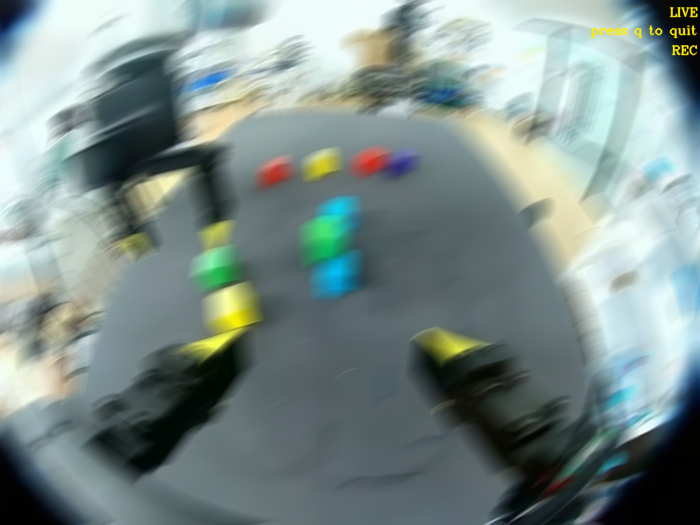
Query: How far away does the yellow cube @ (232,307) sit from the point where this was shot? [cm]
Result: 19.7
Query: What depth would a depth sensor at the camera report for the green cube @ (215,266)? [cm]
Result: 22.5
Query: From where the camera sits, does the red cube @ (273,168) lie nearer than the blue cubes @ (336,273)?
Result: No
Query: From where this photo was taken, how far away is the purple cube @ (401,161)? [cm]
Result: 37.0
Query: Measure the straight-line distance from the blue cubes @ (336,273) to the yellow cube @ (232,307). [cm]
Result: 10.2
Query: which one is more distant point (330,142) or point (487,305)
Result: point (330,142)
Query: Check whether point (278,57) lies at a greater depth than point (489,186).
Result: Yes
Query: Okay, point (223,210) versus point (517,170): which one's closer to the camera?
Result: point (223,210)
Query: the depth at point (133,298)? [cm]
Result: 22.0
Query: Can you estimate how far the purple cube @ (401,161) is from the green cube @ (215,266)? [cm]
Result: 32.0
